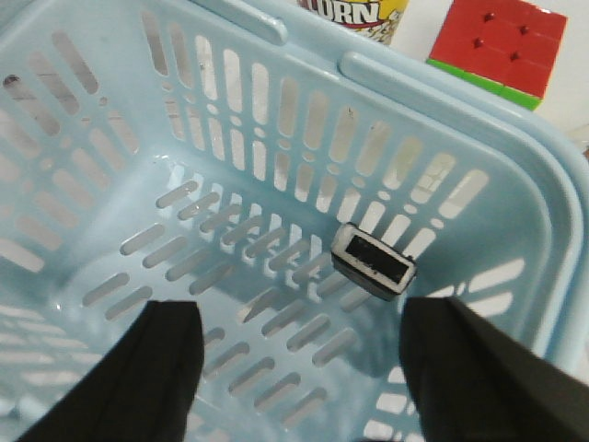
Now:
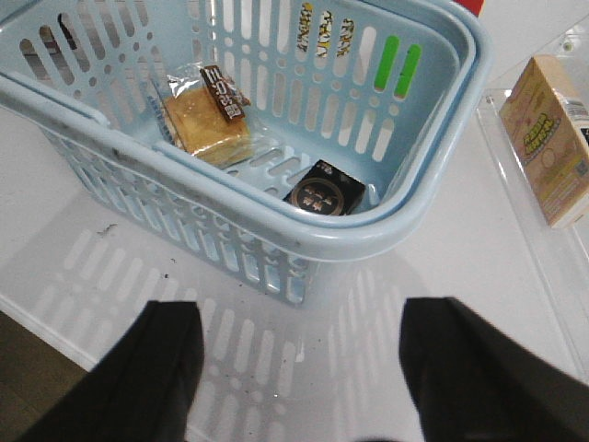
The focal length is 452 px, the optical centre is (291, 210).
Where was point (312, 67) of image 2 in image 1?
[326, 158]
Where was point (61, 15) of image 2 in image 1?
out of view
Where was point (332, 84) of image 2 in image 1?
[354, 179]
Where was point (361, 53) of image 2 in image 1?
[396, 161]
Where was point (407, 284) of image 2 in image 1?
hidden
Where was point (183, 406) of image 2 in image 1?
on the gripper
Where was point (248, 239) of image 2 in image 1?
out of view
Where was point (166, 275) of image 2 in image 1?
hidden
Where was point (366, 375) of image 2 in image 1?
out of view
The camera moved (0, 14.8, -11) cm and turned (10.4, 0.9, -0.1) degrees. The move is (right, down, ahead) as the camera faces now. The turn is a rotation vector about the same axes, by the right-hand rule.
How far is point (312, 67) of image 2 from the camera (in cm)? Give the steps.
In image 1: (326, 158)
Lens distortion: small
With the camera's turn undone = (326, 158) rotated by (-10.4, -0.9, 0.1) degrees = (319, 240)
Parallax in y = 240 - 67 = 173 px
Pixels from centre = 240 - 210 = 30 px
Depth = (focal length * move down - pixels from centre * move ahead) / parallax = (452 * 14.8 - 30 * (-11)) / 173 = (6689.6 - (-330)) / 173 = 7019.6 / 173 = 40.6 cm
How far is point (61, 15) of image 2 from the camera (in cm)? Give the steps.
In image 1: out of view, so can't triangulate
Depth by eye ~ 34.2 cm
